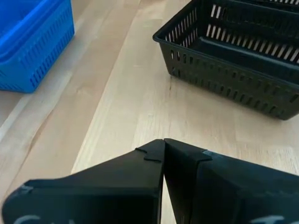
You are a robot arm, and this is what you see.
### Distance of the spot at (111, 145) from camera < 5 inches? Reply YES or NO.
NO

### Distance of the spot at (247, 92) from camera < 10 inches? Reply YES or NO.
YES

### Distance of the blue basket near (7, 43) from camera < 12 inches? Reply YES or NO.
YES

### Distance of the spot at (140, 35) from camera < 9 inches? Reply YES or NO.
NO

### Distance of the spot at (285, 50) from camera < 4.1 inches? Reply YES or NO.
NO

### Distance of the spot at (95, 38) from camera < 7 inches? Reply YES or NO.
NO

